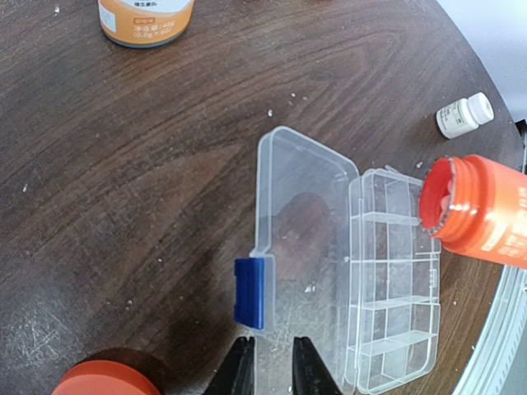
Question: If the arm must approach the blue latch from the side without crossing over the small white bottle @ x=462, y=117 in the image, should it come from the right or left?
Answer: left

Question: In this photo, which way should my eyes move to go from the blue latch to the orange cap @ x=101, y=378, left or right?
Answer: left

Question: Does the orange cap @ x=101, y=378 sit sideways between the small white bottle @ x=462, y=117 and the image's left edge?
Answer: yes

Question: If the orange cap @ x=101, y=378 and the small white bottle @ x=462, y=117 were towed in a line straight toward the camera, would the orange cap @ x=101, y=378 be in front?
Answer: yes

